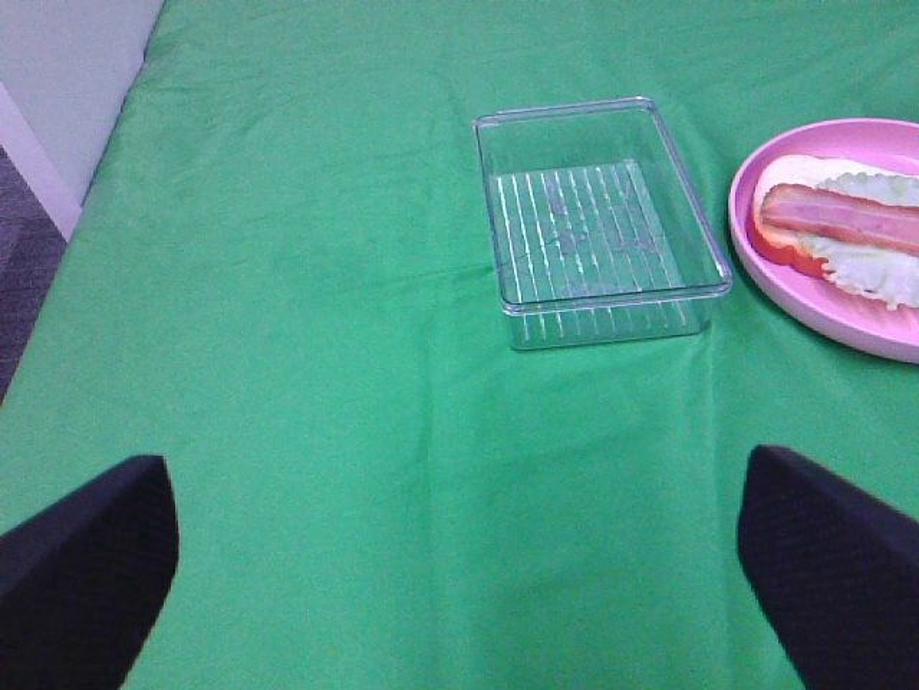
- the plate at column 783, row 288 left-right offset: 20.1 cm right
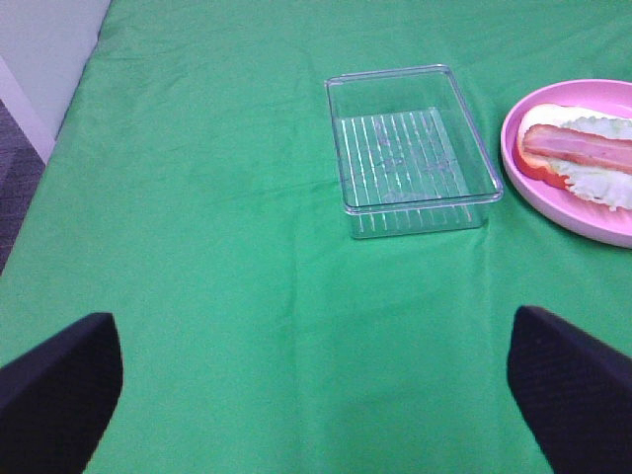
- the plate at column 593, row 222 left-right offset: 23.5 cm right
